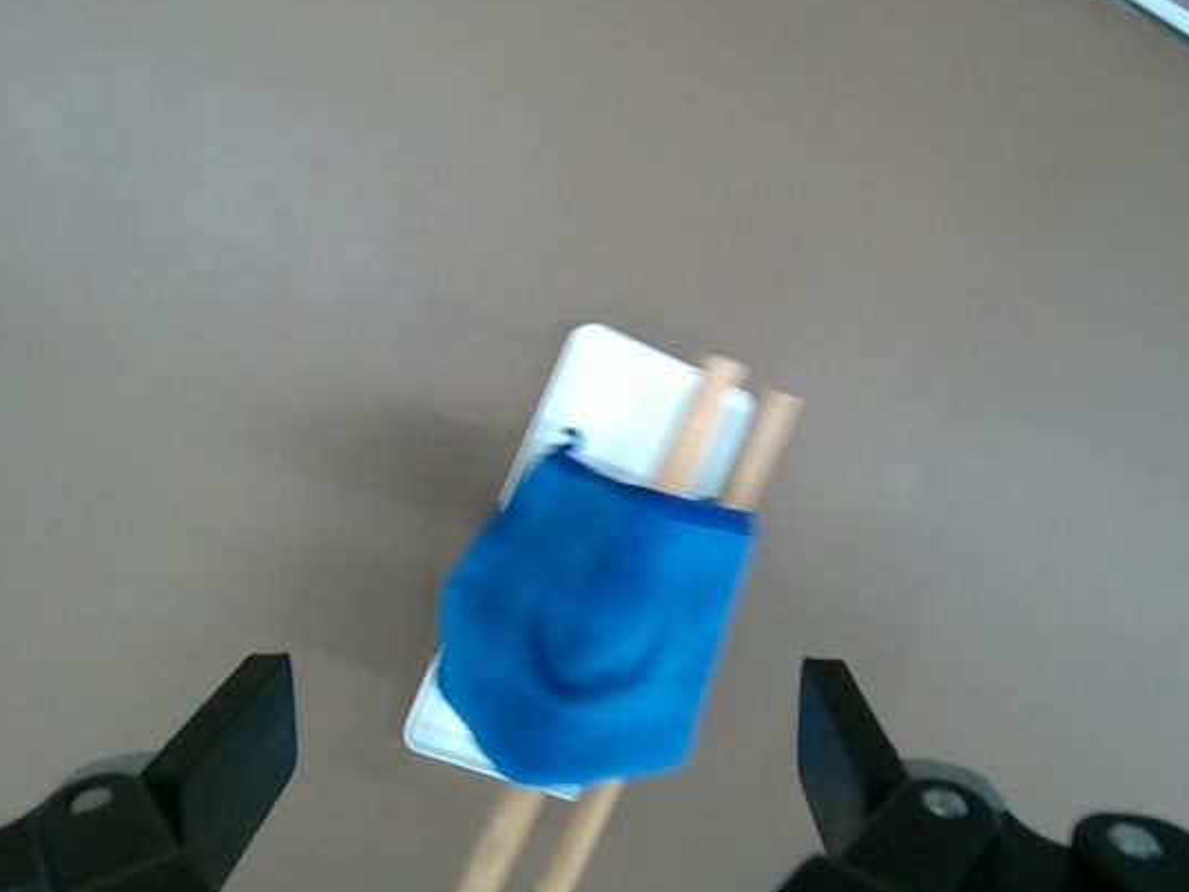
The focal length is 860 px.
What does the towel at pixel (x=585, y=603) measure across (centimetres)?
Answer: ~12.5 cm
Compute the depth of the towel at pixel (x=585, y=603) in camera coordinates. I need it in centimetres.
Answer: ~33.7 cm
